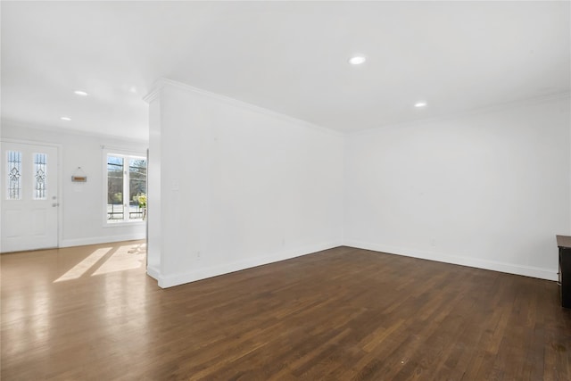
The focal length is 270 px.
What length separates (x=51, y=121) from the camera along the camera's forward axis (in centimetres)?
546

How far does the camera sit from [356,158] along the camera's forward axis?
20.8 feet

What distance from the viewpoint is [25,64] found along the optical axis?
122 inches

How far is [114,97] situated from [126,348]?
3546 millimetres

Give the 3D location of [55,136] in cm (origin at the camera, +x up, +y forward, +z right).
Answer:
(120, 603, -507)

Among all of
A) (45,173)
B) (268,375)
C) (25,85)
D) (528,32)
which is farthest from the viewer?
(45,173)

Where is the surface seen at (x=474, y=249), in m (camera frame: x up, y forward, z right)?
(-1.01, 4.71, 3.25)

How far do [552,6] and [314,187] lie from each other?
4172 mm

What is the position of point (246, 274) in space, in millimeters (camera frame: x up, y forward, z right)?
(-1274, 4156, -590)

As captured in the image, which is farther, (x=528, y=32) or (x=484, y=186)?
(x=484, y=186)

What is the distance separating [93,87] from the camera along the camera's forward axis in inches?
148

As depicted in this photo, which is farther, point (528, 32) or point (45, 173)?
point (45, 173)

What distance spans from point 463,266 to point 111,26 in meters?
5.84

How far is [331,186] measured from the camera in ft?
20.3

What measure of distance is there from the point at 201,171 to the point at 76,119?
335cm

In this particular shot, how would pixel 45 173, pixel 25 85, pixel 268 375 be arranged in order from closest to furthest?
pixel 268 375
pixel 25 85
pixel 45 173

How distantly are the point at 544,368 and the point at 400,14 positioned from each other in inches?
114

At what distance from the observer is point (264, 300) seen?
3.19 metres

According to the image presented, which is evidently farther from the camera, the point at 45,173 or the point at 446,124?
the point at 45,173

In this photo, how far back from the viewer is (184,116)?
3.73m

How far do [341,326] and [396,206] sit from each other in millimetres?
3676

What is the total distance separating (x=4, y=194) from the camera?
5438 mm

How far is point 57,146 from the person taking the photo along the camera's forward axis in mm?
6039
